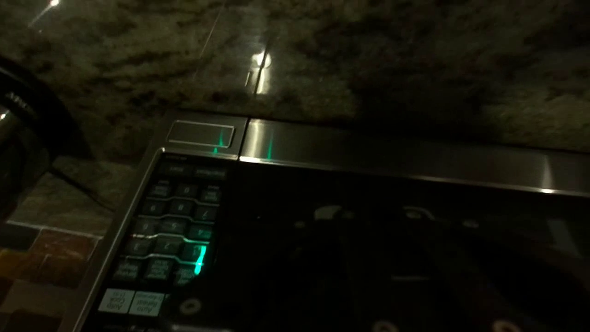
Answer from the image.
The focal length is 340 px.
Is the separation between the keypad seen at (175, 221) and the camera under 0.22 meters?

No

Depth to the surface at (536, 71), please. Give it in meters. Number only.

0.296

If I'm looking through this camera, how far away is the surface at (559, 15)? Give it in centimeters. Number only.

25.8

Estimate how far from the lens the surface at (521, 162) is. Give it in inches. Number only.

13.7

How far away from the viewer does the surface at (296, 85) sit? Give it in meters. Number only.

0.328

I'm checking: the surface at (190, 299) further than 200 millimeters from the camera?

No

